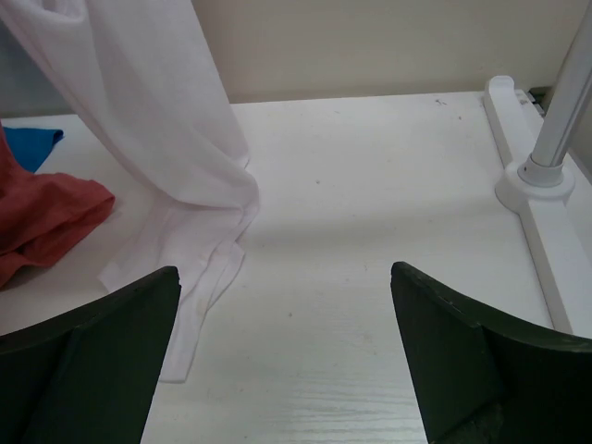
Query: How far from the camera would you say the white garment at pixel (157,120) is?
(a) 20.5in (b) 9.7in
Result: b
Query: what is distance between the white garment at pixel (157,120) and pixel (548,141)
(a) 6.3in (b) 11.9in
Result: b
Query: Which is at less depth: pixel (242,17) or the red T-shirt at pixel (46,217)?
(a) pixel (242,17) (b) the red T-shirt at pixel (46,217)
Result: b
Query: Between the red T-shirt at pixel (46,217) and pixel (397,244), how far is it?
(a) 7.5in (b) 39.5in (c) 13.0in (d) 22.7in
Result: c
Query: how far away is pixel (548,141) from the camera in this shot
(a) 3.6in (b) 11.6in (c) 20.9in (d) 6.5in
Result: b
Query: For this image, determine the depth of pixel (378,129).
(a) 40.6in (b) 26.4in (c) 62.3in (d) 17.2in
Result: d
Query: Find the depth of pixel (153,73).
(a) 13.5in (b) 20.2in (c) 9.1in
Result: c
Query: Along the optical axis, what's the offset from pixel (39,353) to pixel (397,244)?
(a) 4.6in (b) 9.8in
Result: b
